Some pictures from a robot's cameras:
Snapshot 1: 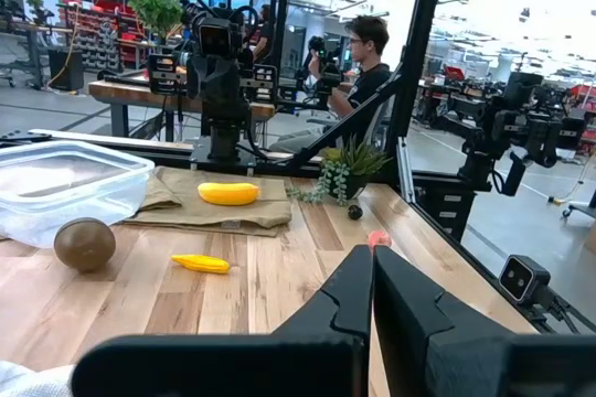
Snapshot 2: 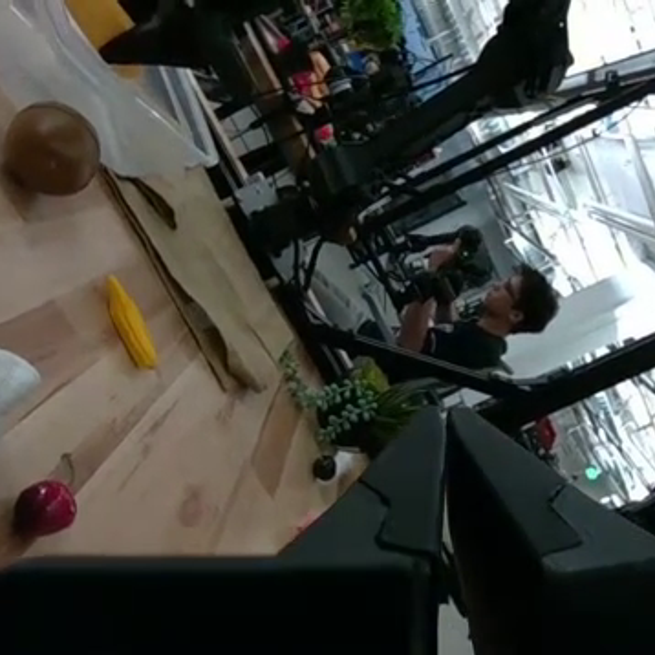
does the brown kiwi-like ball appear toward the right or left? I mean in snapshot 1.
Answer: left
